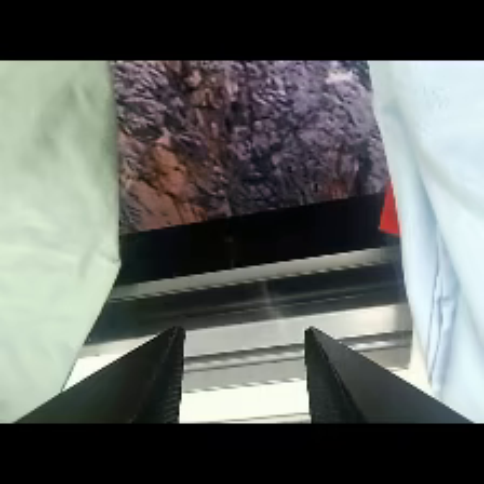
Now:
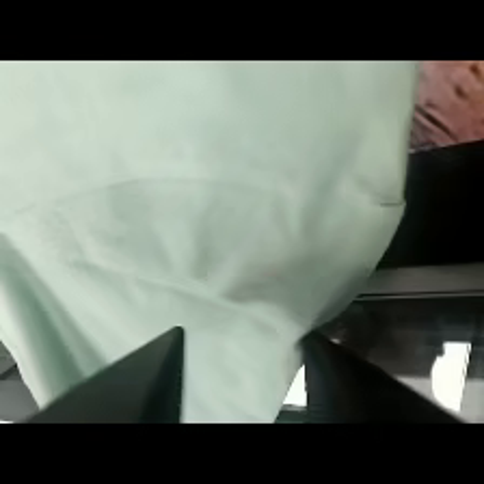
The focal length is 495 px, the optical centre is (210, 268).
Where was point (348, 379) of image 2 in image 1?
on the gripper
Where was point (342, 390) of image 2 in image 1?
on the gripper
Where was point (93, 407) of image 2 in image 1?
on the gripper
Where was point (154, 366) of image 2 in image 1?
on the gripper
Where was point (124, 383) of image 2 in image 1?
on the gripper
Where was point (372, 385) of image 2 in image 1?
on the gripper
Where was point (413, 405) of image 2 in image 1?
on the gripper
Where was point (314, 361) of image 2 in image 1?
on the gripper
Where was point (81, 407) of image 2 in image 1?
on the gripper
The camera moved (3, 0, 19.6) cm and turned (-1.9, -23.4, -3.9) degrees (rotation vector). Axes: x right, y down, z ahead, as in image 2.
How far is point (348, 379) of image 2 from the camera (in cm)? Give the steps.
In image 1: it moves with the camera, so can't triangulate
Estimated depth ~ 12.2 cm
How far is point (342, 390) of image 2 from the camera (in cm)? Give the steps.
In image 1: it moves with the camera, so can't triangulate
Estimated depth ~ 12.3 cm
